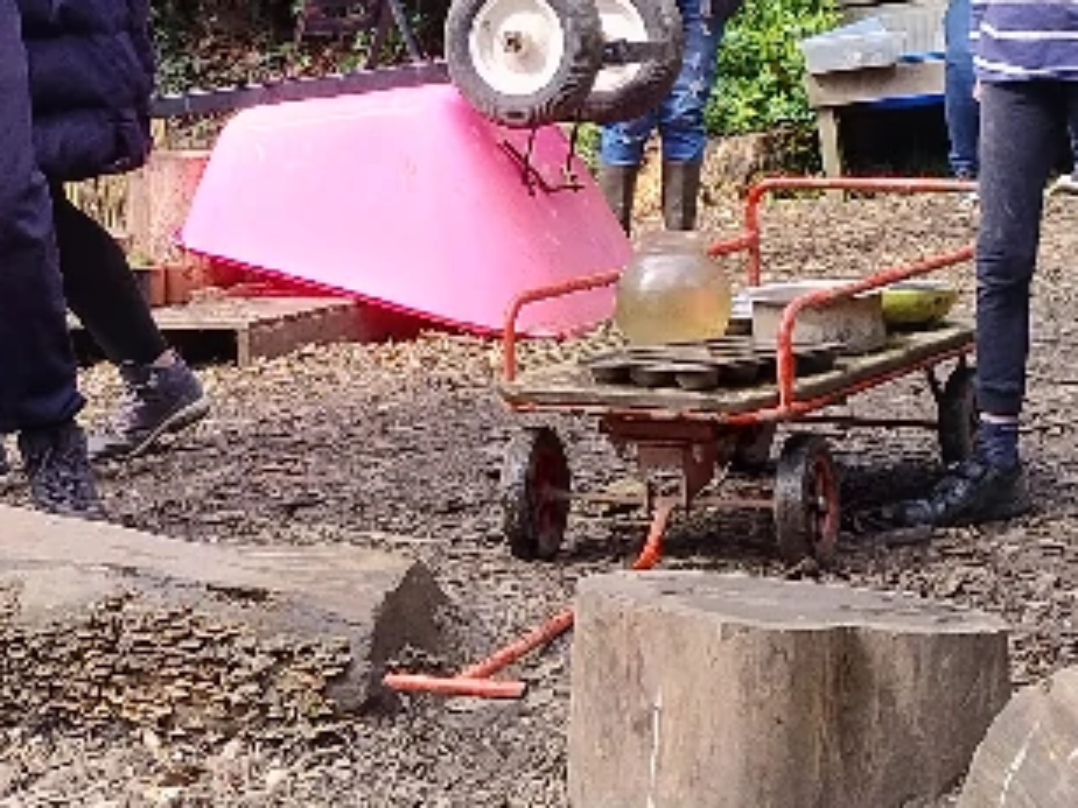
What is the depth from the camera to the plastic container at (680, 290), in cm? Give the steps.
Edge pixels: (616, 293), (731, 292)
True size across the view ~ 21.9 cm
Size in pixels = sqrt((731 - 616)**2 + (293 - 292)**2) = 115 px
Focal length ~ 2790 px
Distance from the camera = focal length * true size / size in pixels = 2790 * 21.9 / 115 = 531.3 cm
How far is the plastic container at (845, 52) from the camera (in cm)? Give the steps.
Edge pixels: (799, 52), (904, 43)
True size across the view ~ 39.8 cm
Size in pixels = sqrt((904 - 799)**2 + (52 - 43)**2) = 105 px
Distance from the camera = focal length * true size / size in pixels = 2790 * 39.8 / 105 = 1057.5 cm
